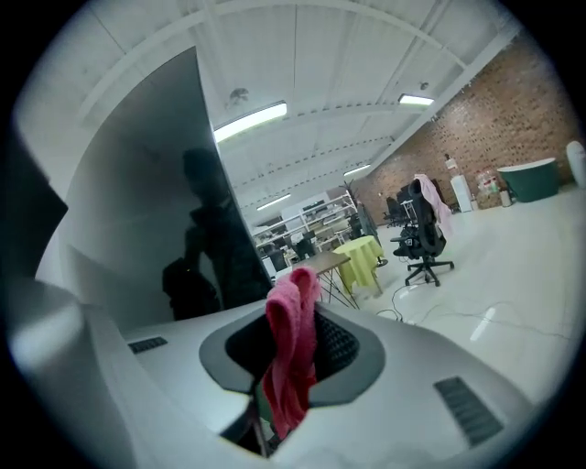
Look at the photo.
What is the distance between the camera and the surface at (298, 160)?
A) 5.8ft B) 10.5ft C) 1.7ft D) 3.1ft
-> B
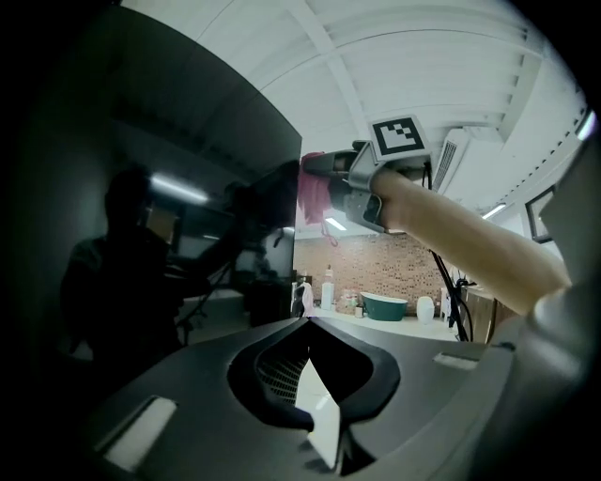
What is the distance between the camera and the cloth at (312, 193)?
A) 0.8ft B) 1.4ft C) 2.4ft D) 4.2ft
-> A
